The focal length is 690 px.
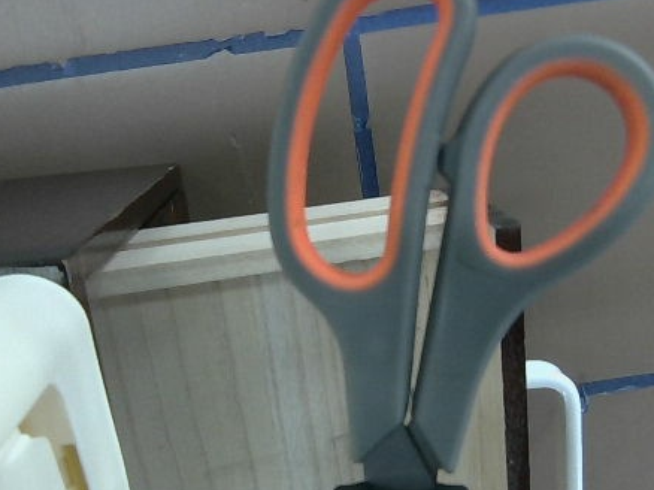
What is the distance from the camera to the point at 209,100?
39.5 centimetres

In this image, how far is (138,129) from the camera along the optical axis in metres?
0.40

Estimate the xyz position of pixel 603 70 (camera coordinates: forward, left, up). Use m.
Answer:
(0.135, -0.054, 0.034)

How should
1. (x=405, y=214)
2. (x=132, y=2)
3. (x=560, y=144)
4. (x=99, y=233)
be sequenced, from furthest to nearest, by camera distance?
(x=560, y=144)
(x=132, y=2)
(x=99, y=233)
(x=405, y=214)

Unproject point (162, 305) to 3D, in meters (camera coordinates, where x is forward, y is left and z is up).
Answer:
(0.288, 0.068, -0.025)

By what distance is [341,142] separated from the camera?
0.40 m

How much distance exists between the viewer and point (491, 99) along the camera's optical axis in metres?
0.13

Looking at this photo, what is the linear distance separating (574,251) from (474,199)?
22 mm

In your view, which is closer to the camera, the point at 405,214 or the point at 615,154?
the point at 405,214

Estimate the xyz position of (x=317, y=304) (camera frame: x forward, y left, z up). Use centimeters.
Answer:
(14.1, 0.2, -1.2)

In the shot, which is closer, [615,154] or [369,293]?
[369,293]

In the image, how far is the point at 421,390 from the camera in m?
0.14

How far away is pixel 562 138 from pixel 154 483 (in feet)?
0.95

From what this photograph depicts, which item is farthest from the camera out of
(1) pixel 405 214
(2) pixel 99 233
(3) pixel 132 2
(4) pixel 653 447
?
(4) pixel 653 447

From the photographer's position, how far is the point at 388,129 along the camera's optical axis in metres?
0.40

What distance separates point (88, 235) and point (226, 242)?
0.06 m

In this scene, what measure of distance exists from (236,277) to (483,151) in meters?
0.17

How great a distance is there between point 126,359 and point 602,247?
217mm

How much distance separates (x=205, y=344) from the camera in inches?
11.60

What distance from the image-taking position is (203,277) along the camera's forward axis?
285mm

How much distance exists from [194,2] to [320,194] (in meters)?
0.12

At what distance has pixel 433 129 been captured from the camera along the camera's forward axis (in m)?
0.13

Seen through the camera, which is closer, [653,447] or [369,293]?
[369,293]
